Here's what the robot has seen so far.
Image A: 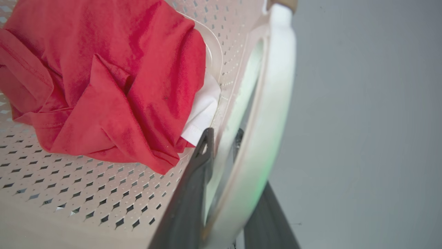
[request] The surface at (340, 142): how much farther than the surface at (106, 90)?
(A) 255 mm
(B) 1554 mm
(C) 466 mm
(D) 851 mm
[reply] (A) 255 mm
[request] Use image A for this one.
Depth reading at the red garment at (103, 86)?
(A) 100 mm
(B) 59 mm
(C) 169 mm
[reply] (C) 169 mm
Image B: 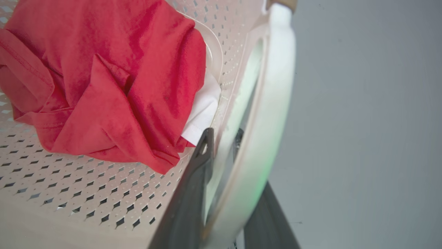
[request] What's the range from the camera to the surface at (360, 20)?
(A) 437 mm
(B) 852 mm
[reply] (A) 437 mm
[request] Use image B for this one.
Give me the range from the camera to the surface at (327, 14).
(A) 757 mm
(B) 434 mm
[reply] (B) 434 mm
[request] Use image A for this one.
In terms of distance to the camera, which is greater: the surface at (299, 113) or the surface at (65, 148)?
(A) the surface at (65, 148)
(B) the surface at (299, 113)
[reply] (B) the surface at (299, 113)
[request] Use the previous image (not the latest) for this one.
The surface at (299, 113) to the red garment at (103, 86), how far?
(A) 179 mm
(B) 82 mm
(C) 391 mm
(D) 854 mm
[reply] (C) 391 mm
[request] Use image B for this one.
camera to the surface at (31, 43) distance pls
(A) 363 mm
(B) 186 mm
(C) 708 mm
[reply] (B) 186 mm
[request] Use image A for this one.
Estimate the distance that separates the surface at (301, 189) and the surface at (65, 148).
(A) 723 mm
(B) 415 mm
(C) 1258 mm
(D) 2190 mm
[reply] (B) 415 mm
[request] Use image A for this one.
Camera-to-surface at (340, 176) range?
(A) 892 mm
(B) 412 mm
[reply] (B) 412 mm
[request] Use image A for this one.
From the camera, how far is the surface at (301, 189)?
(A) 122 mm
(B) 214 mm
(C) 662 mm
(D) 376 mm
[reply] (D) 376 mm
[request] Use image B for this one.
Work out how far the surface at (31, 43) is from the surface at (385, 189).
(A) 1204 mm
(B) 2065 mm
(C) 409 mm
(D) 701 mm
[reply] (D) 701 mm
